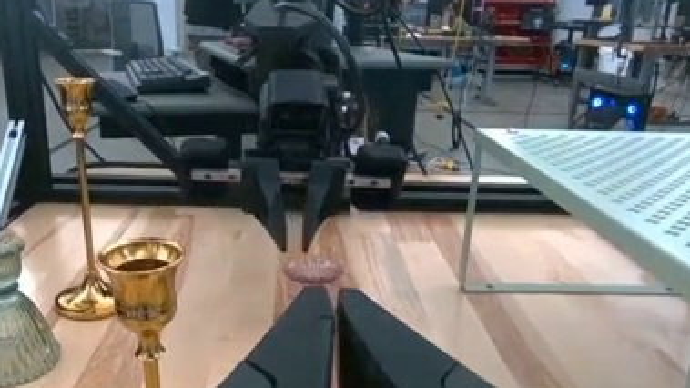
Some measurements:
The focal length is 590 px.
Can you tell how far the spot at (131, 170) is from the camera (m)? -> 0.829m
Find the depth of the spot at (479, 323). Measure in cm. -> 50.5cm
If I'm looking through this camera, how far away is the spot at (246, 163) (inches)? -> 19.0in
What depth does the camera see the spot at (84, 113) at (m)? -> 0.439m
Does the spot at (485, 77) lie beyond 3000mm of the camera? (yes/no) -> yes
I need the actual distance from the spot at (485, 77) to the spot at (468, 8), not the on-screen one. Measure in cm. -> 48.4cm
